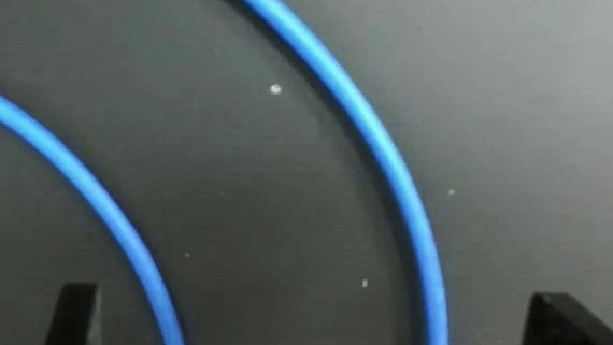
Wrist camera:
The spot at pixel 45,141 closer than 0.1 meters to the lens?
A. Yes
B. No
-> B
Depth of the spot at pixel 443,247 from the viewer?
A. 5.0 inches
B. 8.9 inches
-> B
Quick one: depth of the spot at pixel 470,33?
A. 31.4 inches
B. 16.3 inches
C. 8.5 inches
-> C
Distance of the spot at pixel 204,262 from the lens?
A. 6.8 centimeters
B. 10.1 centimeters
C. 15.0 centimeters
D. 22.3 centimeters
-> D
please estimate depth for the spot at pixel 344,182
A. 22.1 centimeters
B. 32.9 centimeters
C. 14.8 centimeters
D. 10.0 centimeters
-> A
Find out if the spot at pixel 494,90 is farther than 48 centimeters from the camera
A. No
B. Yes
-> A
